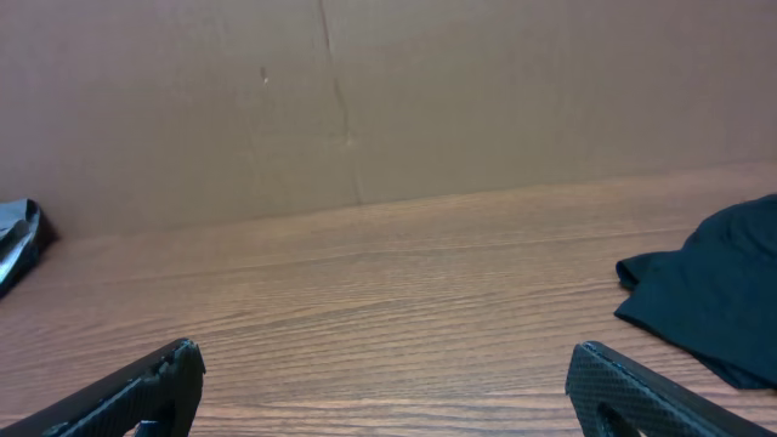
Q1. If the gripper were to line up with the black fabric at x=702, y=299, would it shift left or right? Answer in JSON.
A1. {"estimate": "right"}

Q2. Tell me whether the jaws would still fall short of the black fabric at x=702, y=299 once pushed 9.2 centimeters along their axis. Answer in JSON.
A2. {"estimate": true}

